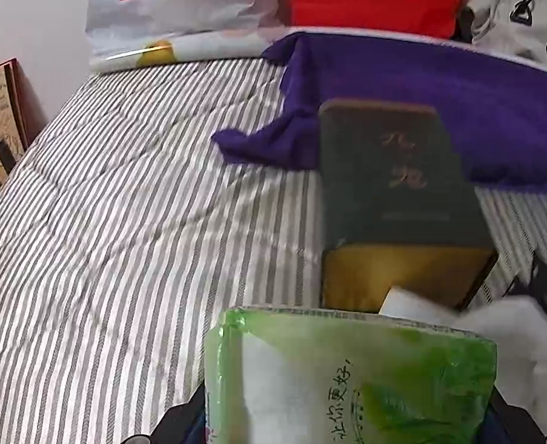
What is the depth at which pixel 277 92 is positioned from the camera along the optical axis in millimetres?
358

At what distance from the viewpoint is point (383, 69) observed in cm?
37.5

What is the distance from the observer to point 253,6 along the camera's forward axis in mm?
415

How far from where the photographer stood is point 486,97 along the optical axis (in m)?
0.35

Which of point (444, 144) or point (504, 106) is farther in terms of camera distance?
point (504, 106)

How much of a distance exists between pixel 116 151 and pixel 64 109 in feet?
0.52

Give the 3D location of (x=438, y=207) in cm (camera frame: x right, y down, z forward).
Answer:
(7.2, -0.8, 15.3)

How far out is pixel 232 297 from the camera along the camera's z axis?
200 mm

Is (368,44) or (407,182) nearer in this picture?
(407,182)

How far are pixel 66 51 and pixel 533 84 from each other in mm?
751

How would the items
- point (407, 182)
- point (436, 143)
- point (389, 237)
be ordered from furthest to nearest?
point (436, 143), point (407, 182), point (389, 237)

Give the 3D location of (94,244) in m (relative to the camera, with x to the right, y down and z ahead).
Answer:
(-0.126, 0.011, 0.240)

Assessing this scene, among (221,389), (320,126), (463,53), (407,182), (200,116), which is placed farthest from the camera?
(463,53)

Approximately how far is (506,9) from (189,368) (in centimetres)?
55.8

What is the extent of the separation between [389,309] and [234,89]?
0.955ft

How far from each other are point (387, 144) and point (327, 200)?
5.2 cm

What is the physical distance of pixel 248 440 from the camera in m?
0.07

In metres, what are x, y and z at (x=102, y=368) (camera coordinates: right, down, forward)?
(-0.096, 0.074, 0.176)

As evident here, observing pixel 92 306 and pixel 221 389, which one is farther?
pixel 92 306

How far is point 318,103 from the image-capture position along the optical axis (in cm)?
31.5

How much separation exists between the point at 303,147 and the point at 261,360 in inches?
7.59

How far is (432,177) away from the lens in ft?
0.55

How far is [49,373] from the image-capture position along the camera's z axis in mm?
175
